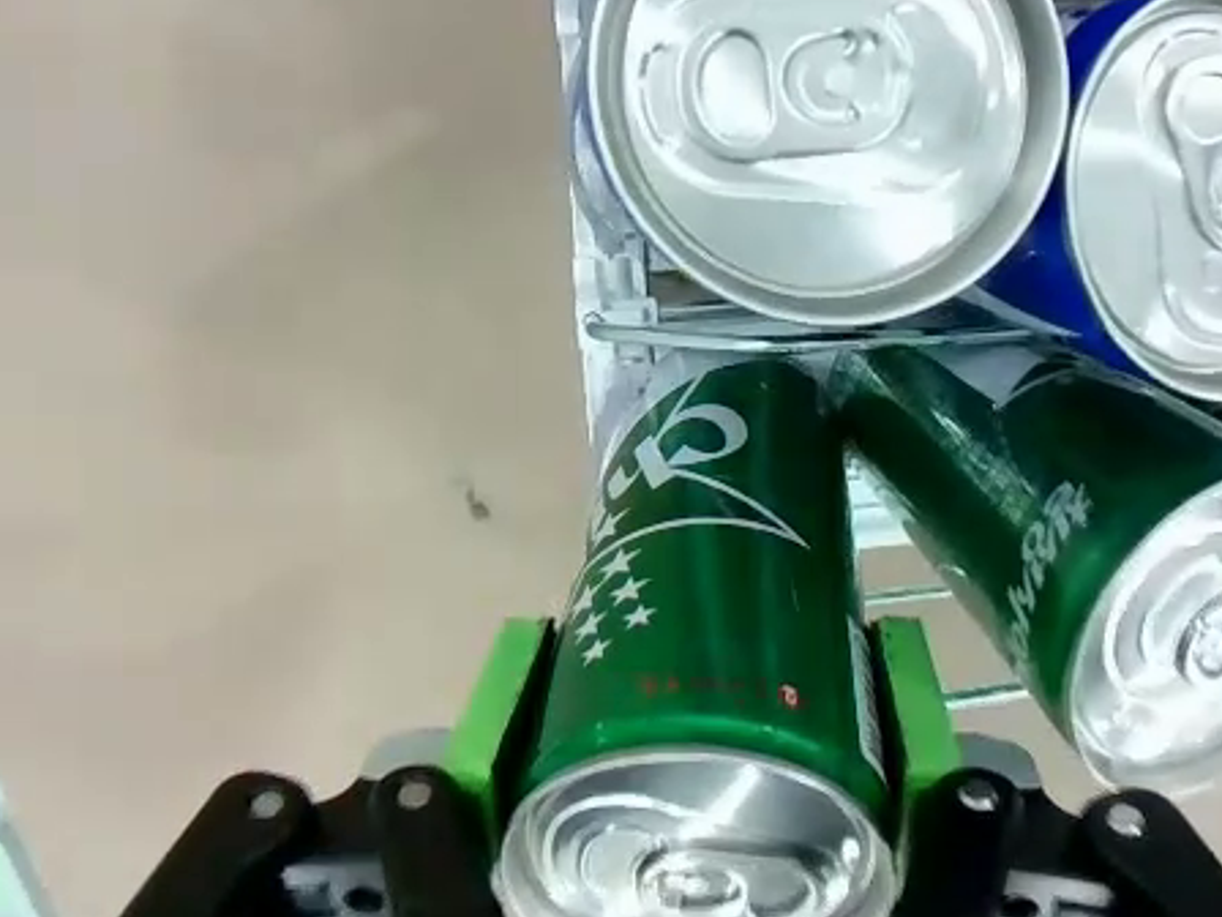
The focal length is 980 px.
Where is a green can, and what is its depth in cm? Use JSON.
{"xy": [699, 645], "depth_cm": 11.3}
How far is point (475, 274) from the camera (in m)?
0.237
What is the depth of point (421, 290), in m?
0.236
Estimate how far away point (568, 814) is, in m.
0.101
